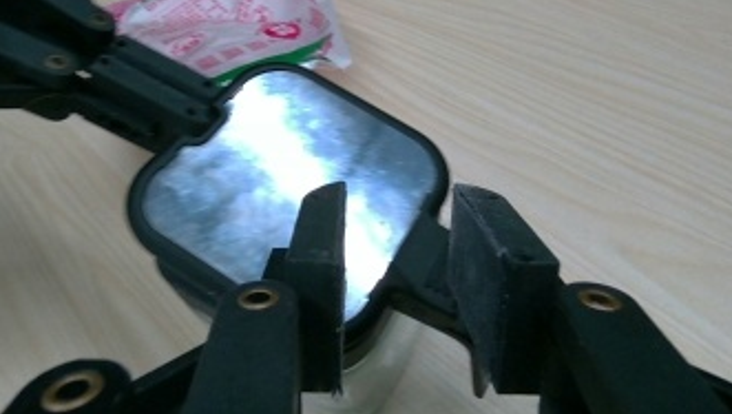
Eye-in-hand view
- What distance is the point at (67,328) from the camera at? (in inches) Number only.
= 8.6
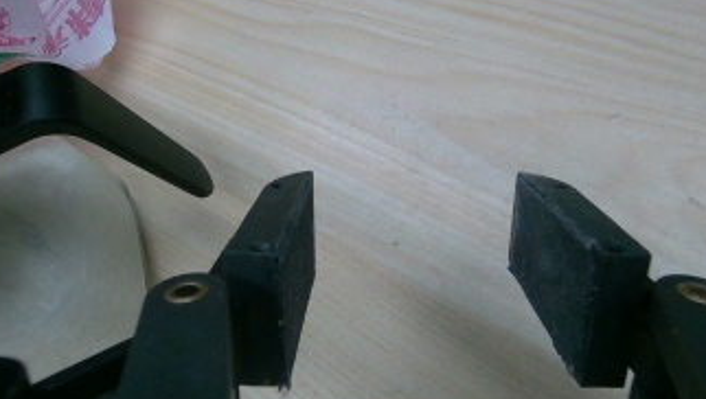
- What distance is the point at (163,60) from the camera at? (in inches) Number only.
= 8.3
